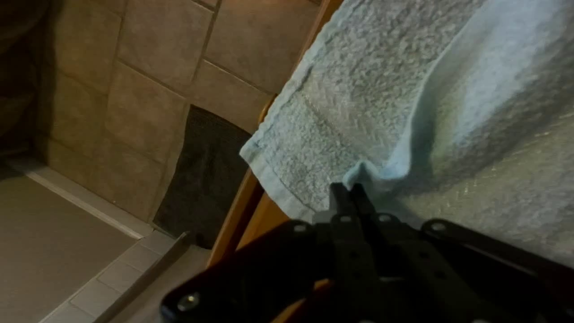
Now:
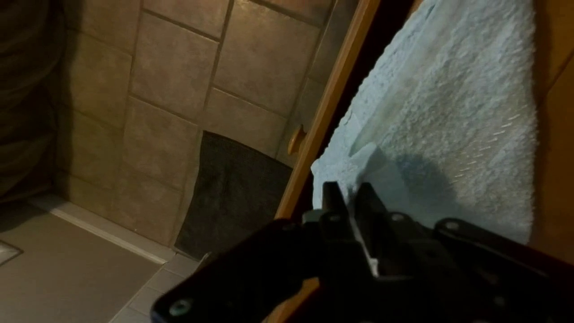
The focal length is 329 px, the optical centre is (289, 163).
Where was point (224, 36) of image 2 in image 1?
[219, 5]
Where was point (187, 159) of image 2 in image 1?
[172, 133]
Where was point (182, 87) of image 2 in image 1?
[172, 56]
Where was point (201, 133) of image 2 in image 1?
[188, 107]
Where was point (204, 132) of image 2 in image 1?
[191, 106]
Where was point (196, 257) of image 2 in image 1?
[174, 235]
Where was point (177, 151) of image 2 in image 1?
[162, 124]
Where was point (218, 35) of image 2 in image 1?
[213, 3]
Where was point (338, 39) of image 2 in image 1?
hidden
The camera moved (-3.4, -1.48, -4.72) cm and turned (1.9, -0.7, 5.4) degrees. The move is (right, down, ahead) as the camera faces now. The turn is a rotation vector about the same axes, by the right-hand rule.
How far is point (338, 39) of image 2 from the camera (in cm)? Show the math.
Match in image 1: hidden, so can't triangulate
Estimated depth ≈ 104.9 cm
